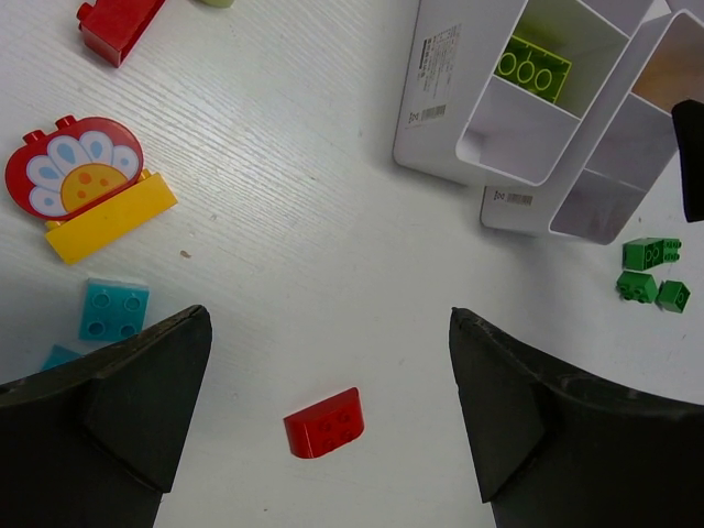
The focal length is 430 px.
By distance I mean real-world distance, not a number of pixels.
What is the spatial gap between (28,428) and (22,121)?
224mm

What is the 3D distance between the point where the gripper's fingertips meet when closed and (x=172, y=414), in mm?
57

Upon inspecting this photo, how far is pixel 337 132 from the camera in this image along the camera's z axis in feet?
1.024

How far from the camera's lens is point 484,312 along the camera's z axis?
0.413m

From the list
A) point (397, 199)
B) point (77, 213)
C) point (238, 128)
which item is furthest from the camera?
point (397, 199)

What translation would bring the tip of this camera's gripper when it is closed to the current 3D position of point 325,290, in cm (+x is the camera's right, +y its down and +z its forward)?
(-0.9, 0.0, 17.6)

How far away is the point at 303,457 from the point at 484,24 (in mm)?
318

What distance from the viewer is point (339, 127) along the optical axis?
12.31 inches

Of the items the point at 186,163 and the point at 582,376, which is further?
the point at 186,163

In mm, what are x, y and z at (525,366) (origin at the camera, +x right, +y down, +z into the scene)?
(39, 21, 91)

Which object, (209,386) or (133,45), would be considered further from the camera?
(209,386)

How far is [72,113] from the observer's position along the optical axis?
0.766ft

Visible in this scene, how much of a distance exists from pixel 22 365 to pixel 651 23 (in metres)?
0.436

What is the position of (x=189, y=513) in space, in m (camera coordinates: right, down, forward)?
(-0.107, 0.171, 0.298)

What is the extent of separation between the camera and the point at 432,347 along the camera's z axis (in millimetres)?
387

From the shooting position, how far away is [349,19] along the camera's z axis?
305 mm

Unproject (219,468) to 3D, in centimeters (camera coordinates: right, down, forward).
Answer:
(-8.8, 14.2, 30.4)

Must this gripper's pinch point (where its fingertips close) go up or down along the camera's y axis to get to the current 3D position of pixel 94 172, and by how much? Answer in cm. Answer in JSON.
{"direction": "up", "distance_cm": 6.5}

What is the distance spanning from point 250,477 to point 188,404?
0.219m

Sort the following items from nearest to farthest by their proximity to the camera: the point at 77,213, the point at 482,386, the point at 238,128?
1. the point at 482,386
2. the point at 77,213
3. the point at 238,128

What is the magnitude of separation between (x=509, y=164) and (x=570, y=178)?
0.049 metres

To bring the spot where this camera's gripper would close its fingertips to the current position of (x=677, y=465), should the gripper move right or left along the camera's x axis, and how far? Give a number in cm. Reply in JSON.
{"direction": "right", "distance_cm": 4.6}

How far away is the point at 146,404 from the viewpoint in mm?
103

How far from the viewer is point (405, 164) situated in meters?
0.335

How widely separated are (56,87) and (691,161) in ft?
1.273

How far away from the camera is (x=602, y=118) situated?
29.9 cm

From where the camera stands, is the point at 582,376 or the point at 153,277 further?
the point at 153,277
